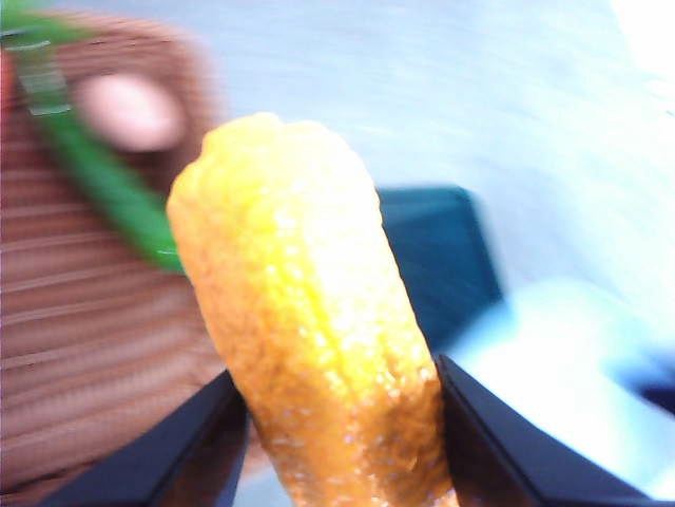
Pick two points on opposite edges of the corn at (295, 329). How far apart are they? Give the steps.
True size ≈ 4.1 cm
Endpoints: (221, 355), (406, 292)
Apparent size = √((406 − 221)² + (355 − 292)²) = 195 px
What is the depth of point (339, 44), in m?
0.496
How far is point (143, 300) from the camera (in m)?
0.316
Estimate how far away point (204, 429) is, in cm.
8.7
